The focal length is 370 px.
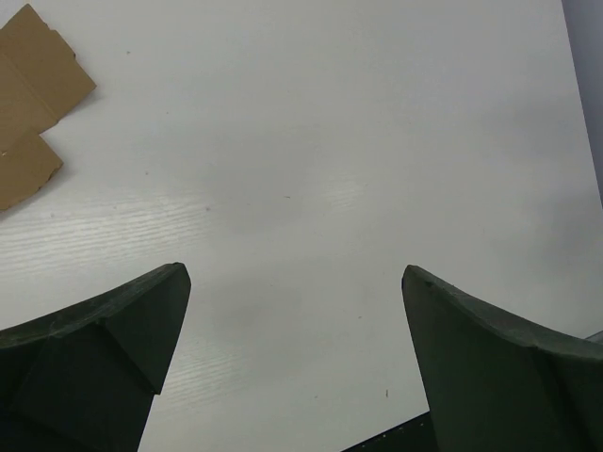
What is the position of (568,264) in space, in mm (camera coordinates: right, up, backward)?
(439, -58, -608)

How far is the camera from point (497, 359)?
0.246 ft

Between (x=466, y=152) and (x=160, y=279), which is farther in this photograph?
(x=466, y=152)

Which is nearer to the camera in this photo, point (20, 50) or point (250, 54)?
point (20, 50)

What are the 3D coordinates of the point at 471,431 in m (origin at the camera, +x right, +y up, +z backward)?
(0.040, -0.048, -0.087)

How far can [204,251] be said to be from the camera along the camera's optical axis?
388 mm

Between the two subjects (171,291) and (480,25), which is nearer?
(171,291)

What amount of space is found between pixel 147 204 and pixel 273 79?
0.673 feet

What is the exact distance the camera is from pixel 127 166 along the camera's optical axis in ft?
1.201

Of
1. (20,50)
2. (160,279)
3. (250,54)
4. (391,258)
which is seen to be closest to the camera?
(160,279)

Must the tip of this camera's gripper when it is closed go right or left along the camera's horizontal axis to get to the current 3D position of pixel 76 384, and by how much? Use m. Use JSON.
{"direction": "left", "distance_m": 0.046}

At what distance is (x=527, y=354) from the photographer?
0.065m

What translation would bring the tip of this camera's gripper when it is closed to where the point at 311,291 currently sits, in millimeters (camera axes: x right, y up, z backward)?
(11, -56, -280)

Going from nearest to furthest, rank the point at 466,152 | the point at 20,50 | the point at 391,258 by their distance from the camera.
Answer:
1. the point at 20,50
2. the point at 391,258
3. the point at 466,152

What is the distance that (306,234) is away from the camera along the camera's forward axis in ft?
1.422

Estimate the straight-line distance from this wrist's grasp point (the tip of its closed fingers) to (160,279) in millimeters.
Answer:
51

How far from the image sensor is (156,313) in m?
0.121

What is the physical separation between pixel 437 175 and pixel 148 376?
48.0 centimetres

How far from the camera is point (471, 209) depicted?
0.535m

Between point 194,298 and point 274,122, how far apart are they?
217 mm

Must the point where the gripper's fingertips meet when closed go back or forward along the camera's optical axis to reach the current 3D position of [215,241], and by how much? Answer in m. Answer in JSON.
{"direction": "forward", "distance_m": 0.243}

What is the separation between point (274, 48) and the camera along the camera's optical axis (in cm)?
43.8

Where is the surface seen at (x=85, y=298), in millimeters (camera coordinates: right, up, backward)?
(-207, -64, -343)

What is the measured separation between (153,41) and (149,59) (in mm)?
21

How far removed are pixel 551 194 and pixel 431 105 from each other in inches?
10.70

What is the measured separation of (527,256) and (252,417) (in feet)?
1.540

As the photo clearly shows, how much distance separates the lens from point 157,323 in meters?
0.122
